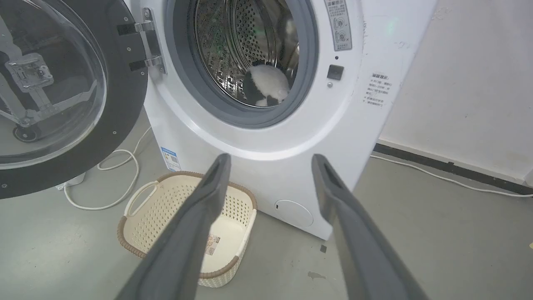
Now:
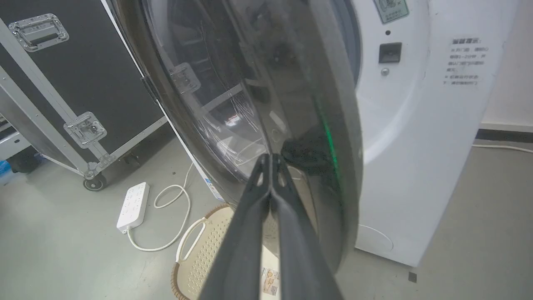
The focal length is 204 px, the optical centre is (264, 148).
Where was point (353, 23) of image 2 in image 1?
[315, 44]
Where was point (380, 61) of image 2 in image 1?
[328, 77]
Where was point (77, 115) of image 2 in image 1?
[23, 53]
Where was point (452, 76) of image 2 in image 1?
[368, 97]
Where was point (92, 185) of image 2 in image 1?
[24, 135]
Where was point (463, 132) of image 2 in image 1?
[369, 137]
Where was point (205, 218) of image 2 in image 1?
[158, 182]
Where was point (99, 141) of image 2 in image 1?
[43, 87]
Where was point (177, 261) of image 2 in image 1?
[125, 215]
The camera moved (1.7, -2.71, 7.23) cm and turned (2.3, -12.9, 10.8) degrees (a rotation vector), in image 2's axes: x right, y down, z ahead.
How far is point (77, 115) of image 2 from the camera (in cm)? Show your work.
Same point in image 1: (23, 53)
Lens distortion: too large to triangulate
Depth by eye ≈ 83.5 cm
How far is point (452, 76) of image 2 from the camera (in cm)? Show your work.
Same point in image 1: (368, 97)
Lens distortion: too large to triangulate
Depth by eye ≈ 19.6 cm
